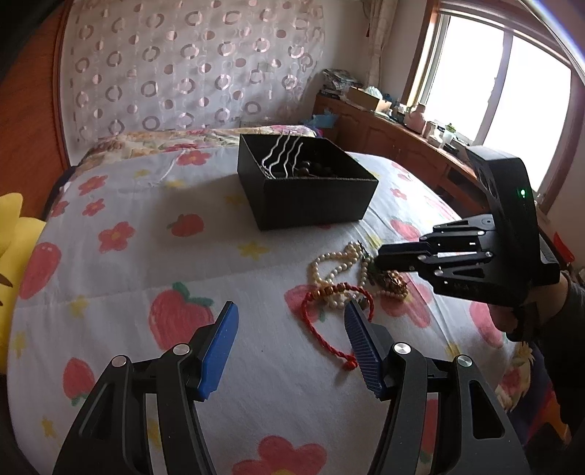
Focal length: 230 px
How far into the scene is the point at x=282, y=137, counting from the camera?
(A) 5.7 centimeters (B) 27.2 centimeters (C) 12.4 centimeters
B
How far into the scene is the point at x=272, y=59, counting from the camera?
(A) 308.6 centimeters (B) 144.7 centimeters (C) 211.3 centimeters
B
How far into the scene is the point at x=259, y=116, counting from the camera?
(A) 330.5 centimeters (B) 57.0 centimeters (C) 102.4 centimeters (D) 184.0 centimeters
D
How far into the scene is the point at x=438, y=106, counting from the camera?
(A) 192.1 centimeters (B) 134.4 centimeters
B
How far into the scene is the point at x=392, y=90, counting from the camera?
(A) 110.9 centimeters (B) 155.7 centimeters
B
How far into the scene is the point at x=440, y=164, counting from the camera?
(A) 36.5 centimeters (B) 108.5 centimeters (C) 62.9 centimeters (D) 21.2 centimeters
B
